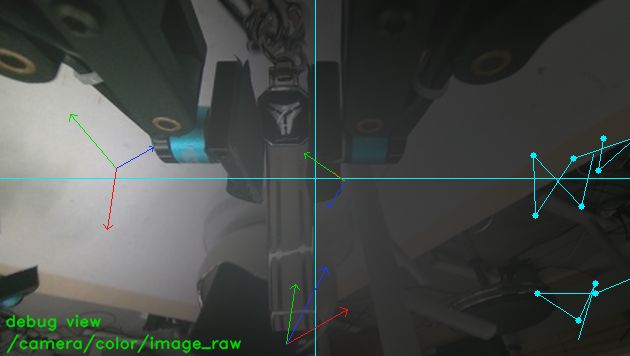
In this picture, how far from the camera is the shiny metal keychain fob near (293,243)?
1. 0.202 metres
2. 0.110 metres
2
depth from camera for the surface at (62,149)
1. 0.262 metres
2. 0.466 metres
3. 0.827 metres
1
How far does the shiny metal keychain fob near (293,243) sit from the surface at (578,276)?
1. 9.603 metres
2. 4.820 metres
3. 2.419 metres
3
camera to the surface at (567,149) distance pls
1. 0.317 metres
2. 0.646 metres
1
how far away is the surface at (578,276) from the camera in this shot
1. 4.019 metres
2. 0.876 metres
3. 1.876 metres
3
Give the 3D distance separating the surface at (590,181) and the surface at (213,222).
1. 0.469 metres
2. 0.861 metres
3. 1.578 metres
3
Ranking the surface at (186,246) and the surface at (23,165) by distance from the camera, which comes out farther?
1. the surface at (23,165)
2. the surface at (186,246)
2
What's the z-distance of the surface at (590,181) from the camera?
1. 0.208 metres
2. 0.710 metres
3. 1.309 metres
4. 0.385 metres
3
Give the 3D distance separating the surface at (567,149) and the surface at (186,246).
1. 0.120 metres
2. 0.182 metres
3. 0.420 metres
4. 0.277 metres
3
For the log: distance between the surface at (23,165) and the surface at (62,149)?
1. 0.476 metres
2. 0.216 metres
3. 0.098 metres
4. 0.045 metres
4
